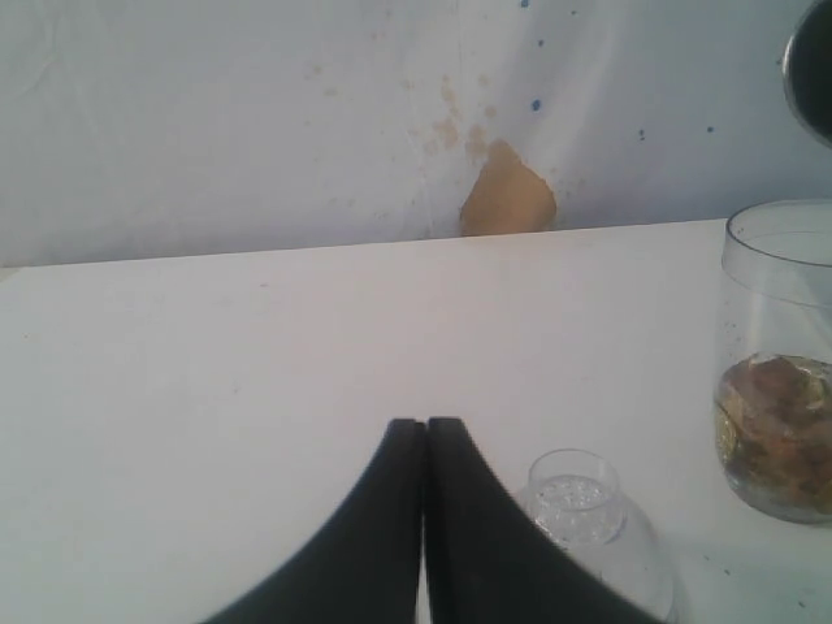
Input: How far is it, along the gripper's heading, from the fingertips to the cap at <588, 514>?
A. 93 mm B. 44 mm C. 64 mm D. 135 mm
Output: D
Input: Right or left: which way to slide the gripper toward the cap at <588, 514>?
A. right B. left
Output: A
